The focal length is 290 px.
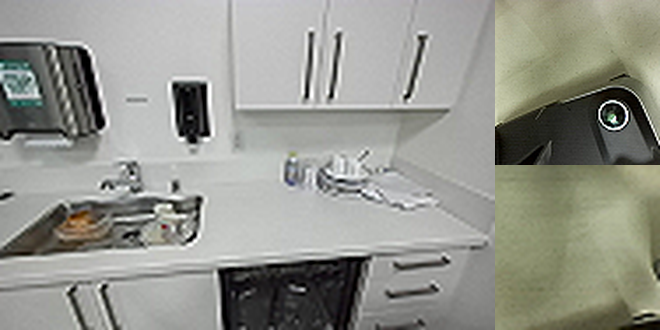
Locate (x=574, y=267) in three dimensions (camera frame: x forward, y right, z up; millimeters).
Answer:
(920, -11, -61)

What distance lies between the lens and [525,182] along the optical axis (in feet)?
3.160

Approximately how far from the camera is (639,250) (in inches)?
44.09

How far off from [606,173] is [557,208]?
0.345 meters

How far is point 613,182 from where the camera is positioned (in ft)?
4.000

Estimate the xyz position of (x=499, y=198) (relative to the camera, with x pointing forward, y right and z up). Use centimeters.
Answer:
(88.1, -23.6, 14.7)

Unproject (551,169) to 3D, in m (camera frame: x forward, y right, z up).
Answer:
(1.056, -0.094, 0.278)

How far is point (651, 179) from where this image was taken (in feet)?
4.549

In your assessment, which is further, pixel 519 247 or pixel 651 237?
pixel 651 237

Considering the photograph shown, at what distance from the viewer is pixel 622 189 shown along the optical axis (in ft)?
4.050

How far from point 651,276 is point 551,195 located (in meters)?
0.470

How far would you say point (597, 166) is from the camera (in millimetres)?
1209

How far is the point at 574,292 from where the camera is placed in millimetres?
876

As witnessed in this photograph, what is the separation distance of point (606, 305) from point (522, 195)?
43.8cm

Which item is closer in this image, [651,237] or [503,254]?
[503,254]

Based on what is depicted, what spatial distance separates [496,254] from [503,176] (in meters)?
0.276

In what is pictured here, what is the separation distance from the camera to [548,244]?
2.964 feet

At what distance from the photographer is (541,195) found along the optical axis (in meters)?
0.975

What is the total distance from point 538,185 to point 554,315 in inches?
17.37

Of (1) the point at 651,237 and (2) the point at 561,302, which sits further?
(1) the point at 651,237

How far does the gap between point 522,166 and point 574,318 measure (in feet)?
1.743
